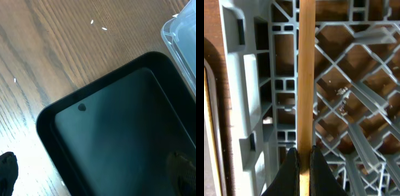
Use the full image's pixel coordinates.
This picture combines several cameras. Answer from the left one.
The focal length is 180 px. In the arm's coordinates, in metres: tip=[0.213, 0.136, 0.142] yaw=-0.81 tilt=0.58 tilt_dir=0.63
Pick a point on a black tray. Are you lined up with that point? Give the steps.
Black tray: pixel (122, 120)
Where the gripper would land: (80, 135)
Offset right in the image ~ 0.060 m
Offset up in the image ~ 0.022 m
Image right, in the arm's axes = (cos(yaw), sin(yaw)) = (cos(-0.81), sin(-0.81)) = (0.689, -0.724)
Image up, in the arm's axes = (-sin(yaw), cos(yaw)) = (0.724, 0.689)
Move = offset right * image right + offset up * image up = 0.060 * (0.689, -0.724) + 0.022 * (0.724, 0.689) = (0.057, -0.028) m
New position = tip + move = (0.213, 0.136) + (0.057, -0.028) = (0.270, 0.108) m
Distance to move = sqrt(0.057**2 + (-0.028)**2) = 0.064 m
Lined up (within 0.02 m)? 0.064 >= 0.02, so no
